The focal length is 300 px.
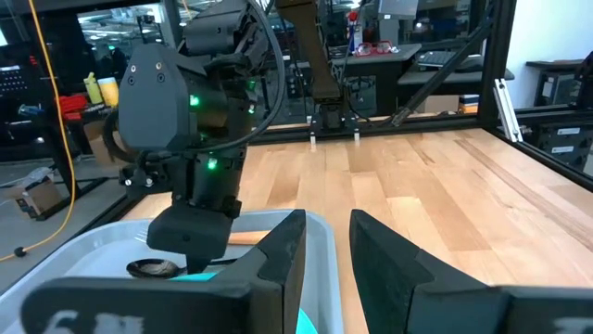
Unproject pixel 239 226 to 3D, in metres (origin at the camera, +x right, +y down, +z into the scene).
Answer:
(-0.087, 0.083, 0.435)

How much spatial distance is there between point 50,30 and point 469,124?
4.572 meters

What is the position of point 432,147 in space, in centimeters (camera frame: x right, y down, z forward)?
(29.8, -5.0, 66.8)

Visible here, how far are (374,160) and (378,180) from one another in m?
0.093

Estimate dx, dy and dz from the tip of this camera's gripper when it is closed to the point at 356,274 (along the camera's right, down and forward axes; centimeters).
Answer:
(0.8, 1.4, -1.6)

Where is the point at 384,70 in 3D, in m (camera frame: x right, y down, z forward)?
(0.331, -0.384, 1.166)

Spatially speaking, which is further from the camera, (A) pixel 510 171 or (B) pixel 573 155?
(B) pixel 573 155

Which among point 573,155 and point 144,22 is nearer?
point 573,155

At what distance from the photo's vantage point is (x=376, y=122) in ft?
2.640

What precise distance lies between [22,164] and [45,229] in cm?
233.4

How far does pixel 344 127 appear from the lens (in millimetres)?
780

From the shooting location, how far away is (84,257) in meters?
0.405

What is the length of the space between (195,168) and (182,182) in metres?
0.018

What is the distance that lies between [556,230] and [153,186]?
1.550 feet

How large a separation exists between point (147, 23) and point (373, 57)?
3323 millimetres

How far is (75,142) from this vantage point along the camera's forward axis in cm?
376.1

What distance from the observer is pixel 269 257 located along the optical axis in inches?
2.69

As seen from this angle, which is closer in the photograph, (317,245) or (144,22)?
(317,245)

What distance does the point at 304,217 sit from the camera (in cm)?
9.6

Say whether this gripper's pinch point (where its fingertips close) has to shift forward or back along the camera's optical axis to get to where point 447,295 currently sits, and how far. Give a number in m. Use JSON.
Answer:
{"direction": "back", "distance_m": 0.063}

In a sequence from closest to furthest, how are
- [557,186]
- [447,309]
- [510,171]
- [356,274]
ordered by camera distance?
[447,309] → [356,274] → [557,186] → [510,171]

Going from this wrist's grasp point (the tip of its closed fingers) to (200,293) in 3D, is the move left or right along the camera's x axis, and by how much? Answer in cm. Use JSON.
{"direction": "left", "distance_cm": 2.2}

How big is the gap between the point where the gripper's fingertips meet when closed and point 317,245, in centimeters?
28.8

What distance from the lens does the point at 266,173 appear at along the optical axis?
24.89 inches

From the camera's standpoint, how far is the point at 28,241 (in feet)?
7.635

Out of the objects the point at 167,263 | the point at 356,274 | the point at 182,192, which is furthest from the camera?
the point at 167,263

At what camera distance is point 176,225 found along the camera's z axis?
252mm
